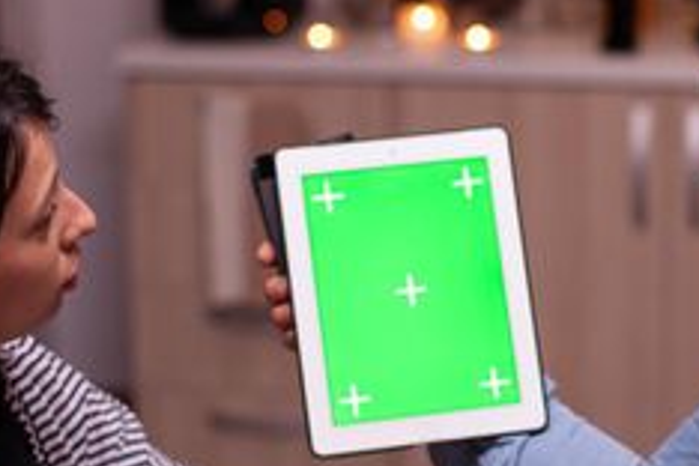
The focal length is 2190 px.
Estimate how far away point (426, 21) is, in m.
4.40
